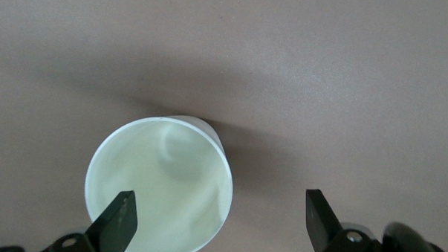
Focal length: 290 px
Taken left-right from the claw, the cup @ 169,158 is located 4 cm left.
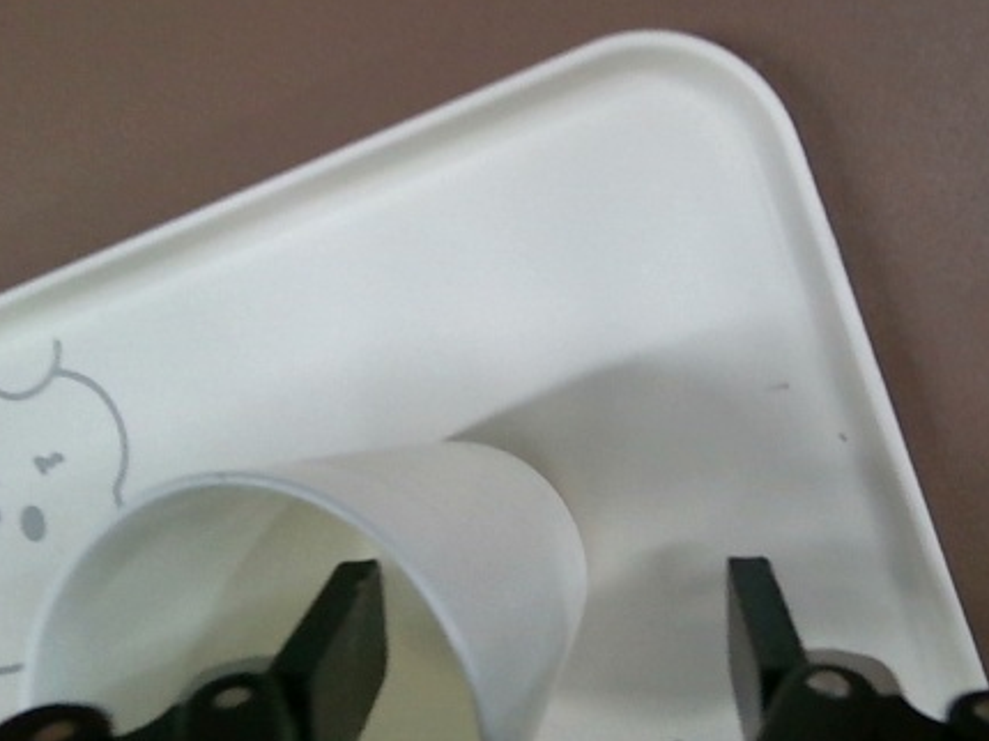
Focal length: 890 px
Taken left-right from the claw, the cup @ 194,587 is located 7 cm left.
